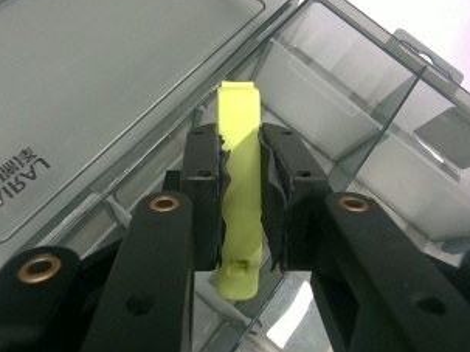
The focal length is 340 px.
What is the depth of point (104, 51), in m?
0.174
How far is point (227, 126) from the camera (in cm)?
9.5
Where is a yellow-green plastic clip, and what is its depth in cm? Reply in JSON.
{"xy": [241, 185], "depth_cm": 9.6}
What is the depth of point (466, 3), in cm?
24.4
